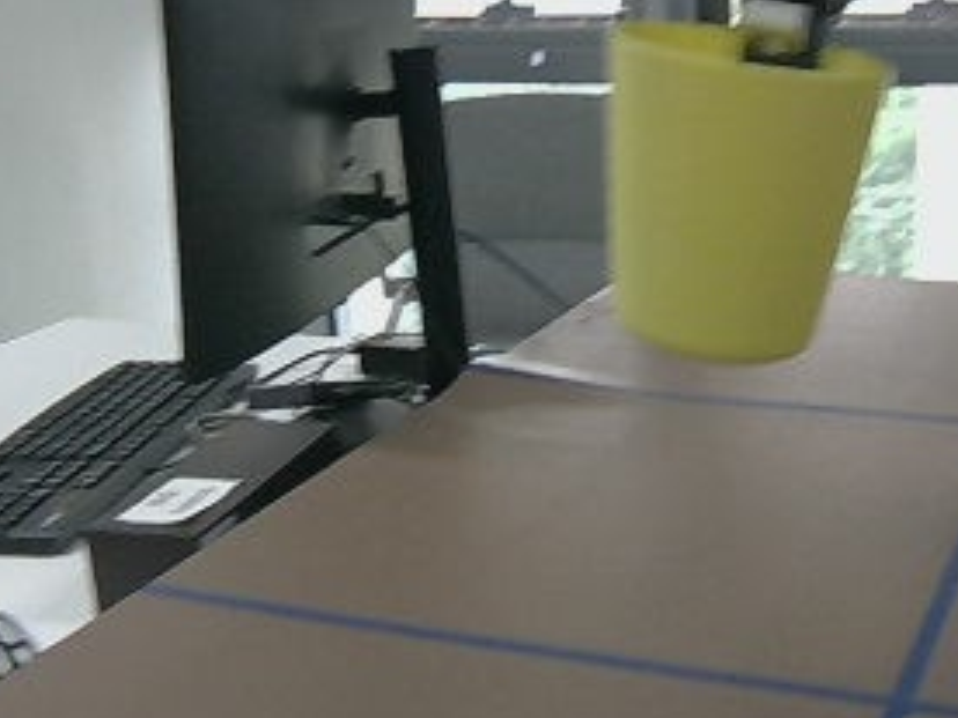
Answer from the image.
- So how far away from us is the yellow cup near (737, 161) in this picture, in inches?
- The depth is 17.0 in.
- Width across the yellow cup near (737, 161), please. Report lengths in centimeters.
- My estimate is 6.6 cm.
